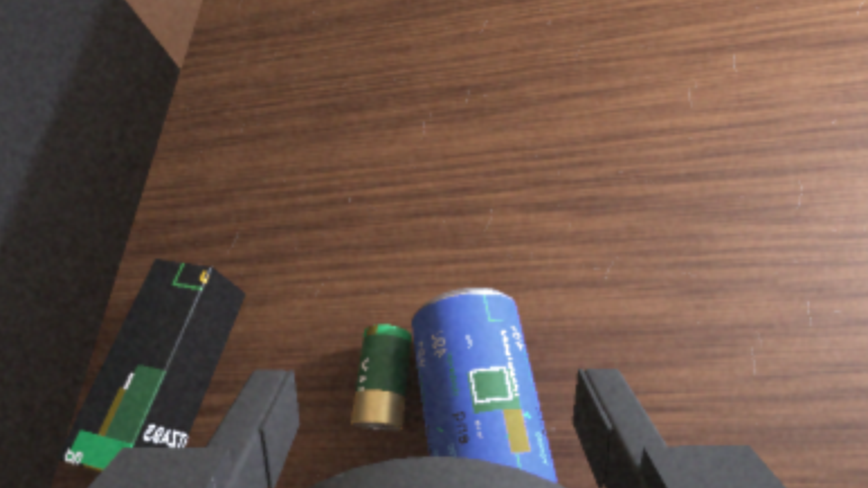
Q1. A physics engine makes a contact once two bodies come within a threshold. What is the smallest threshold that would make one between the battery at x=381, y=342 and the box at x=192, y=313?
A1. around 3.6 inches

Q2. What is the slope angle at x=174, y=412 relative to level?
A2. around 90 degrees

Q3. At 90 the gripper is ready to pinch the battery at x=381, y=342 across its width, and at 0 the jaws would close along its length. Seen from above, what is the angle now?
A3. around 85 degrees

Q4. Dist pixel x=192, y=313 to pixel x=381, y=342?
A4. around 4.2 inches

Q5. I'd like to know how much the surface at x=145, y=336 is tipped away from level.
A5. around 0 degrees

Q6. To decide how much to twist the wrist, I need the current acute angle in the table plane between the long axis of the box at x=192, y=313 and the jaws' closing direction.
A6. around 76 degrees

